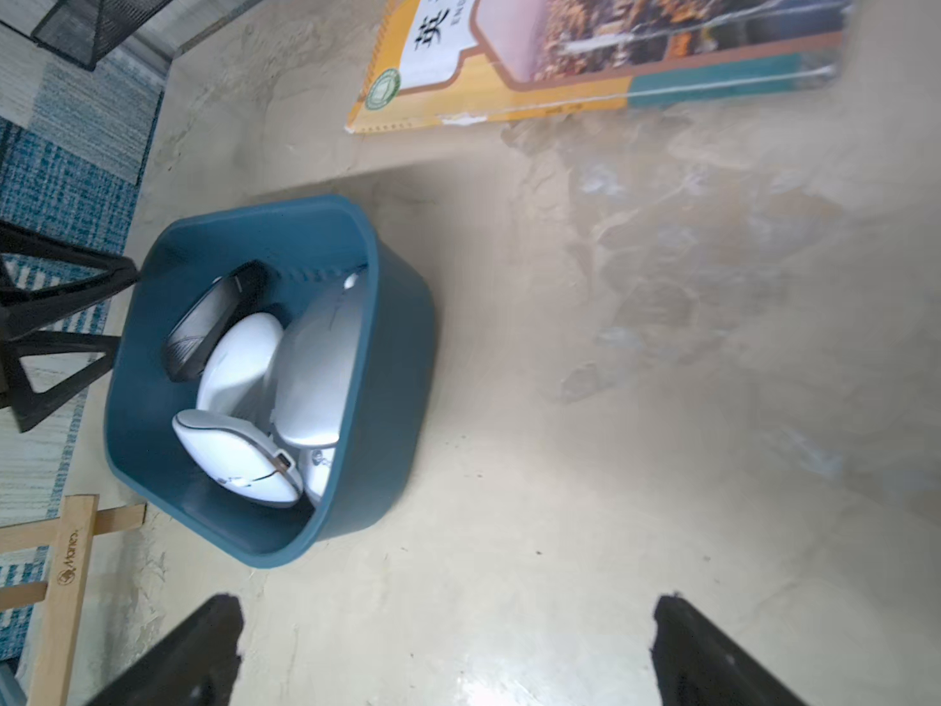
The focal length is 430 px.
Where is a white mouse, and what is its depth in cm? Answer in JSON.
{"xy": [230, 448], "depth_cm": 22.1}
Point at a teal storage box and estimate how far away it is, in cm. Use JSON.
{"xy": [310, 237], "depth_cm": 25.7}
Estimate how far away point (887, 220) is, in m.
0.14
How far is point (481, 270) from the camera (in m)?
0.23
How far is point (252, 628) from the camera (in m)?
0.28
